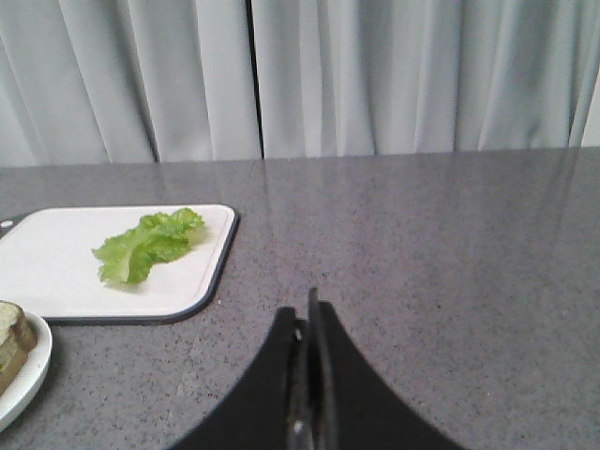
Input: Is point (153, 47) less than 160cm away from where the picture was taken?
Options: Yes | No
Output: Yes
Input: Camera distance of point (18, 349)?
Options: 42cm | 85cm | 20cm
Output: 42cm
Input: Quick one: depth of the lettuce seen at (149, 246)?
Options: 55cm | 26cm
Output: 55cm
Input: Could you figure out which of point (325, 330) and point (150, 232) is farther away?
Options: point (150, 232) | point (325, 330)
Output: point (150, 232)
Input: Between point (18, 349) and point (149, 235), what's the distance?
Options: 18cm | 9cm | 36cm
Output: 18cm
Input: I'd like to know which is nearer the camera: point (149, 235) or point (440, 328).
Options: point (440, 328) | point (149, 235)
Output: point (440, 328)
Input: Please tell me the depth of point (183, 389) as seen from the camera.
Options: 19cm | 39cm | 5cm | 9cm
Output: 39cm
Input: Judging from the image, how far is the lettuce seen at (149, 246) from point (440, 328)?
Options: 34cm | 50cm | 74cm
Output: 34cm
